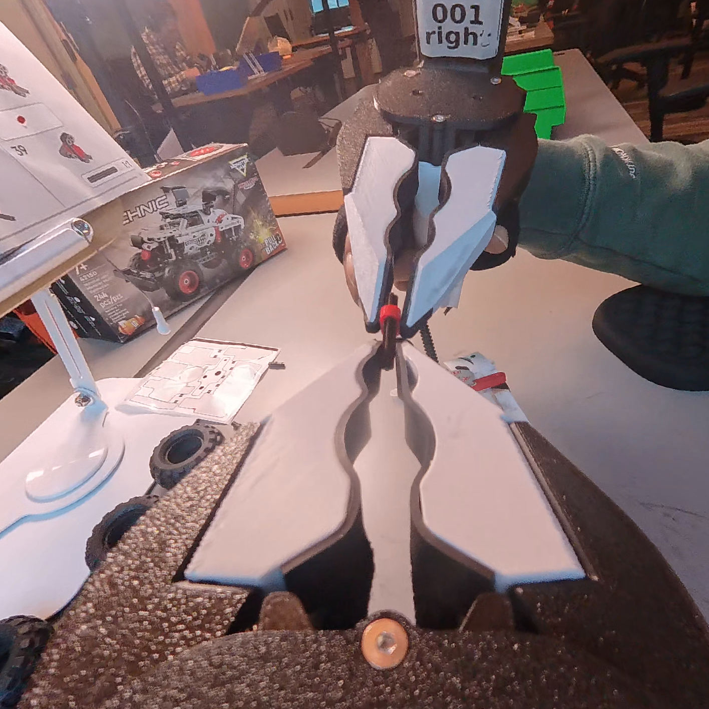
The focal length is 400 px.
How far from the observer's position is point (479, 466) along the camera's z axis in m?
0.080

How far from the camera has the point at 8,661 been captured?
0.220m

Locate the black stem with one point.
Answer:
[386,344]

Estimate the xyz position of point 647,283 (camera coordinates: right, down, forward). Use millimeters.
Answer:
(250, -59, 324)

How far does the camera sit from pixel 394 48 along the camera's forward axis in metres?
2.878

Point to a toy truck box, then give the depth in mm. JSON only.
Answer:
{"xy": [186, 231], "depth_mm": 534}

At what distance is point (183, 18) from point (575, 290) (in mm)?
3974

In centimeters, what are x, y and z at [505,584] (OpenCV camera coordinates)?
(2.4, 3.6, 5.8)

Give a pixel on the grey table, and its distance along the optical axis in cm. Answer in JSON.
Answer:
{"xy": [670, 454], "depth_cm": 23.7}

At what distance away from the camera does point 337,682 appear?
0.046 metres

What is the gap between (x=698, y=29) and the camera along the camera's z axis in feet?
9.958

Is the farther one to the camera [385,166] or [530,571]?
[385,166]

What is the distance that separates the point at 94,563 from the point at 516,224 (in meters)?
0.314

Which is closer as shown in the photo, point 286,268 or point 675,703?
point 675,703

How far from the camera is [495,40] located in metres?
0.203

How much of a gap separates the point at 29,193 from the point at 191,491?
31.1 centimetres

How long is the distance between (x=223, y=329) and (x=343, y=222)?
0.322m

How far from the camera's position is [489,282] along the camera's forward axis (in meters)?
0.444

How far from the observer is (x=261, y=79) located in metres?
3.056

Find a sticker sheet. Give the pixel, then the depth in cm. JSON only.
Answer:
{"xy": [202, 379], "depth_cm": 41.9}

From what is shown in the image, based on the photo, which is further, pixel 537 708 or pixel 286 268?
pixel 286 268
